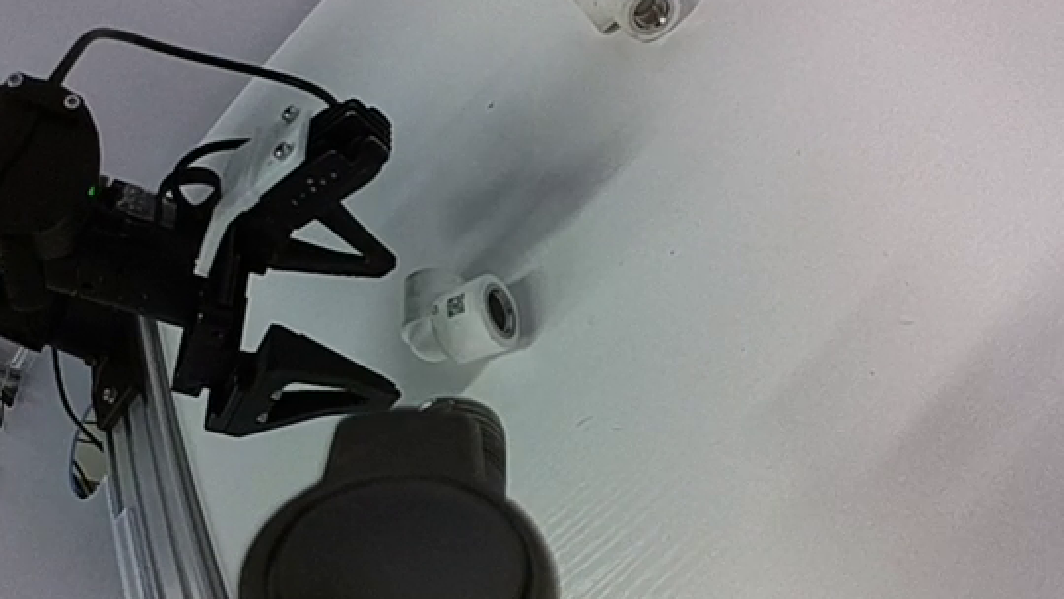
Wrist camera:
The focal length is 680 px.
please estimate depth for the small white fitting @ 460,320 around 31.8 cm
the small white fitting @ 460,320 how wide around 5.6 cm
